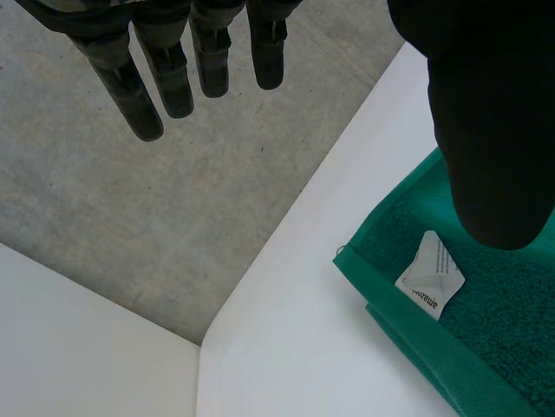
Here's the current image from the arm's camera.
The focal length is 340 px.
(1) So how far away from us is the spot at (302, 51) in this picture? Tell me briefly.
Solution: 56.7 centimeters.
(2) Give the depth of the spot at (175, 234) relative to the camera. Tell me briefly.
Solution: I'd say 58.8 centimeters.
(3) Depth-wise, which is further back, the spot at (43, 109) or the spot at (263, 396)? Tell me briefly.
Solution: Probably the spot at (43, 109).
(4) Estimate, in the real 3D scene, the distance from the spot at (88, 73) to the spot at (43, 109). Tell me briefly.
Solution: 8.7 centimeters or so.
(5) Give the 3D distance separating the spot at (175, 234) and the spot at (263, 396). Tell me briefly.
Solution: Around 32.7 centimeters.
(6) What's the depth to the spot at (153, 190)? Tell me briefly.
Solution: The depth is 56.7 centimeters.
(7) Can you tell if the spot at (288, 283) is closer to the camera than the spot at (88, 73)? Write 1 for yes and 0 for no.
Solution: 1
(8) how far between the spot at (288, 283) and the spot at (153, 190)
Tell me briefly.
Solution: Close to 28.5 centimeters.
